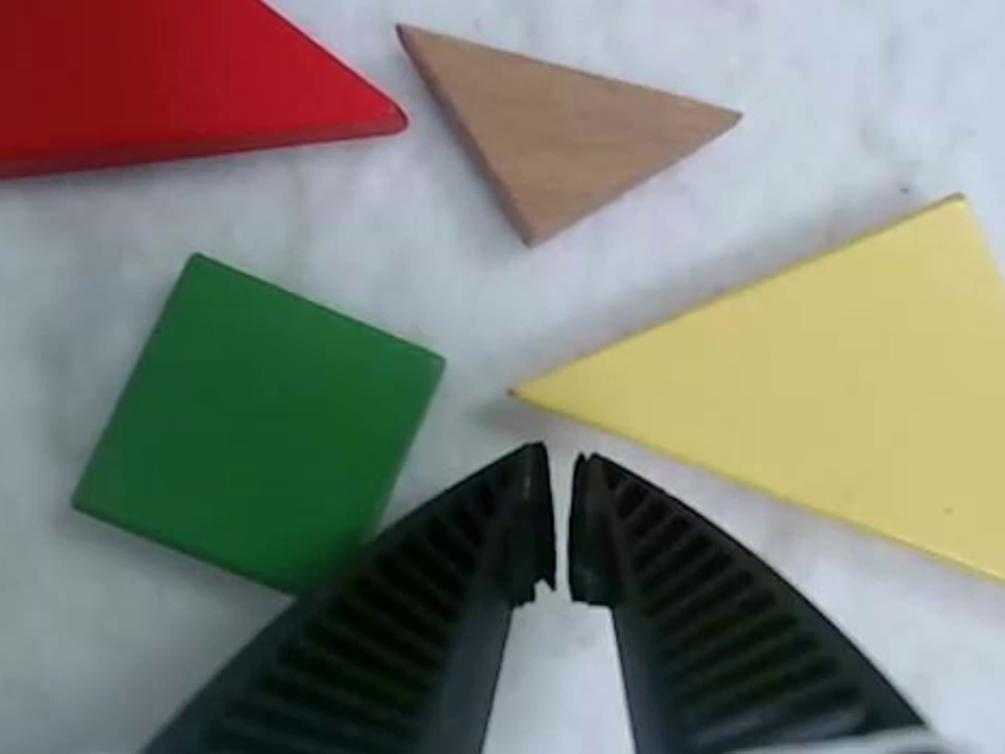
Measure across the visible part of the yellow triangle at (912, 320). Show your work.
True size ≈ 4.9 cm
Endpoints: (836, 518), (961, 196)
Size in the image = √((961 - 836)² + (518 - 196)²) = 345 px
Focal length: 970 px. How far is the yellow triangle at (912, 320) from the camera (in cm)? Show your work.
Depth = focal length · true size / size in the image = 970 · 4.9 / 345 = 13.8 cm
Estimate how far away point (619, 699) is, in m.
0.13
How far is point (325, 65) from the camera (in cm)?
12.8
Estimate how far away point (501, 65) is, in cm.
13.5
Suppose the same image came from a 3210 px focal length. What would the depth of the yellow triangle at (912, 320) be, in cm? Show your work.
Depth = focal length · true size / size in the image = 3210 · 4.9 / 345 = 45.6 cm
